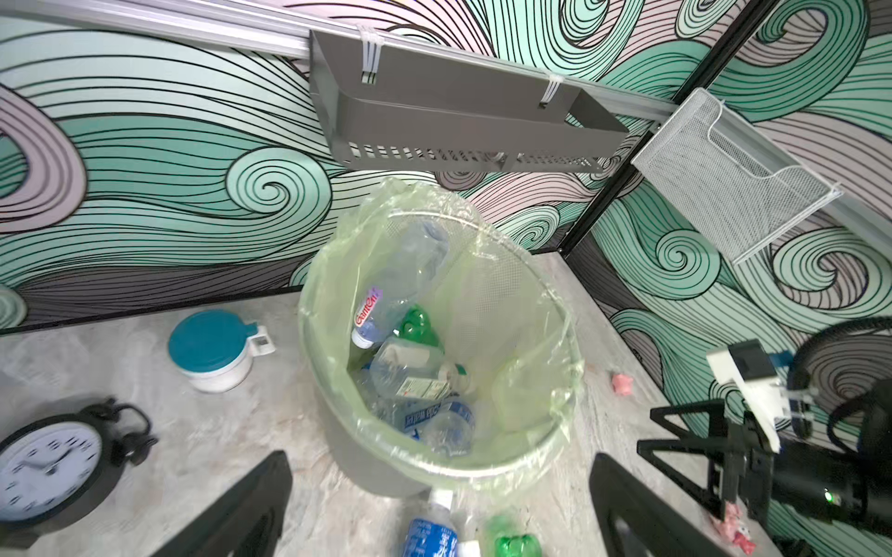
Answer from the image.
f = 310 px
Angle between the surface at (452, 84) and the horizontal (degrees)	90°
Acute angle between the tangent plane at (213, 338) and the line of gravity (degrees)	86°
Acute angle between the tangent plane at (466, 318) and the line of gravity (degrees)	2°
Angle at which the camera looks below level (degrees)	46°
